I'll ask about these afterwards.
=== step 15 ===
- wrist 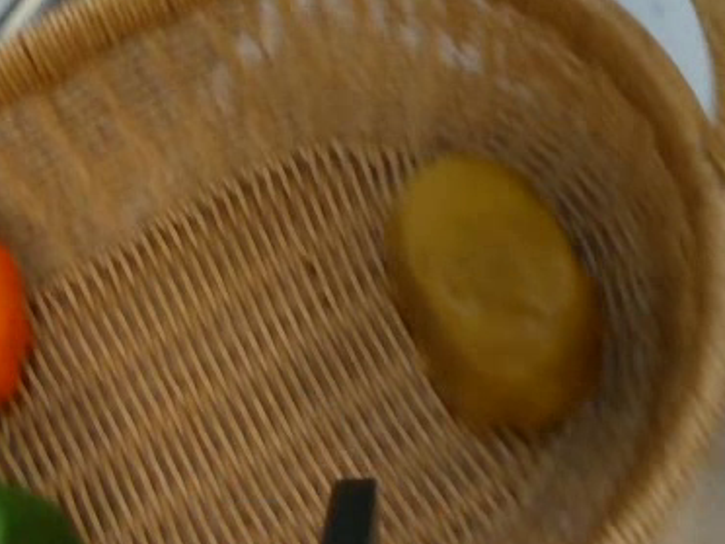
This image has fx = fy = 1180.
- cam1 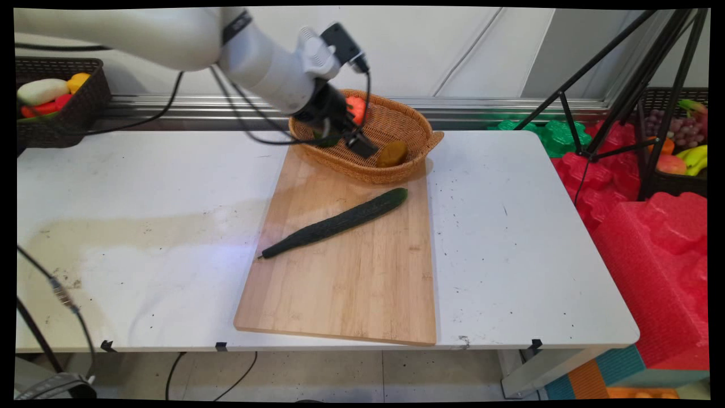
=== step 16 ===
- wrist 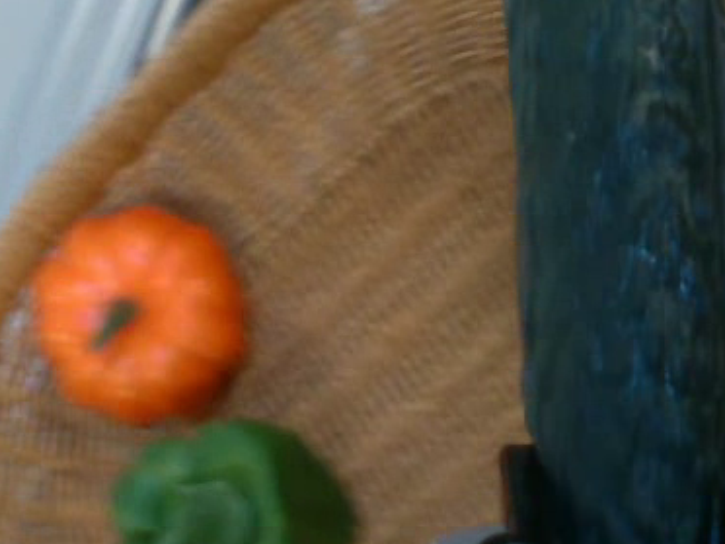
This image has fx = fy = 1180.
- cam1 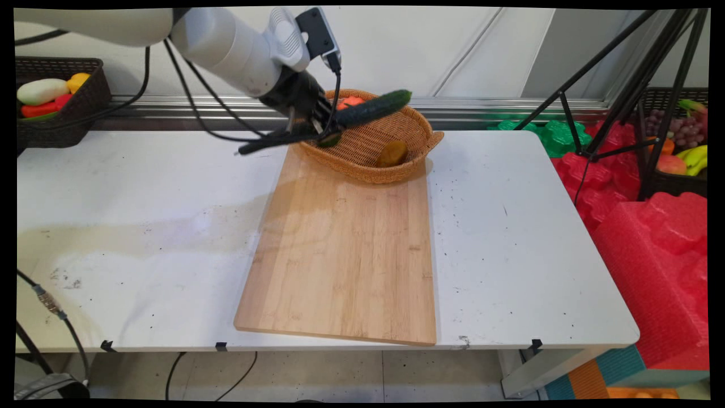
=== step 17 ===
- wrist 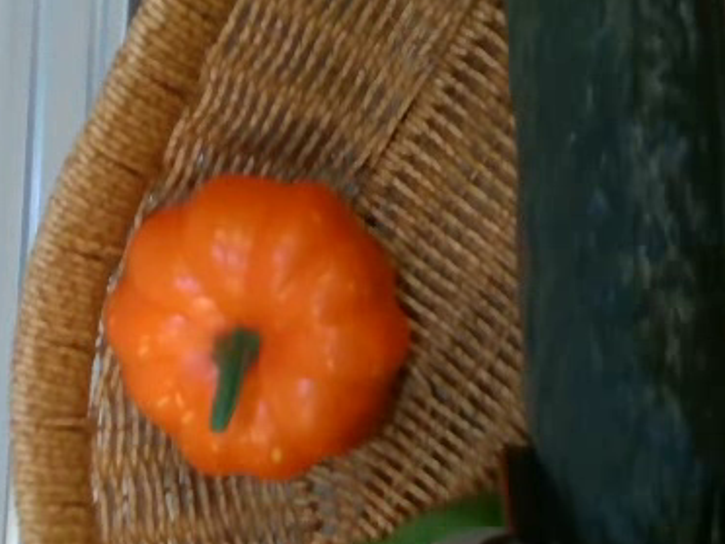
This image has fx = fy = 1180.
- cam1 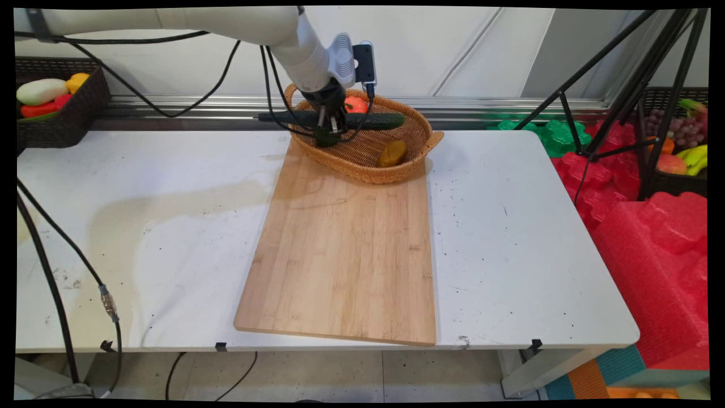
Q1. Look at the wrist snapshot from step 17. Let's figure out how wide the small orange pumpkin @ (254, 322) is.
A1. Approximately 76 mm.

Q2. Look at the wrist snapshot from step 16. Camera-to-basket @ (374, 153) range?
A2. Approximately 475 mm.

